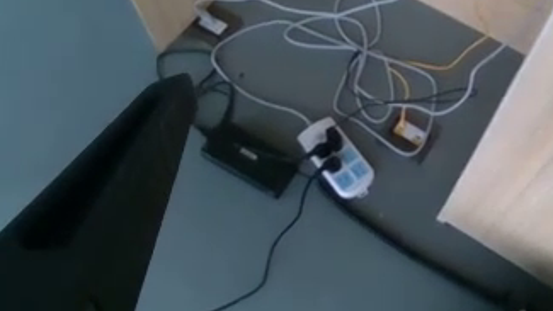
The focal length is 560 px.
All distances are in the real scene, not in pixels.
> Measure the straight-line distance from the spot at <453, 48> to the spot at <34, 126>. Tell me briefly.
Just about 863 mm.
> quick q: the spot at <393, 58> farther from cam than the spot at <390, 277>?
Yep
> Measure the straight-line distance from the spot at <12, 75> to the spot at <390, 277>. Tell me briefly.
approx 867 mm
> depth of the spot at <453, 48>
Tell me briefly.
Somewhere near 1171 mm.
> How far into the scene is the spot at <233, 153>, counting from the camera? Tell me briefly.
Around 1109 mm.
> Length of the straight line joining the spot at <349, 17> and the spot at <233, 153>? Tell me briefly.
Best guess: 397 mm.
